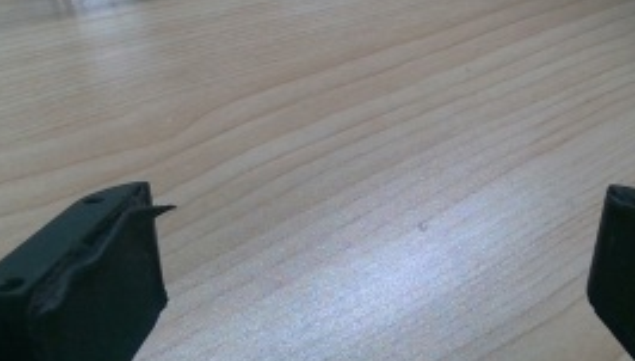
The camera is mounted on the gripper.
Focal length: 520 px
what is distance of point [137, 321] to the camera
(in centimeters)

Roughly 9.2 centimeters

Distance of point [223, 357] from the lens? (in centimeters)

Roughly 13.3 centimeters

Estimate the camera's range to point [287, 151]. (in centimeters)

Roughly 17.9 centimeters

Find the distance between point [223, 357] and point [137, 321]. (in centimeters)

Roughly 4.7 centimeters

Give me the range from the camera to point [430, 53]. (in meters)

Roughly 0.220 meters

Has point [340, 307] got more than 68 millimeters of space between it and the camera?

Yes

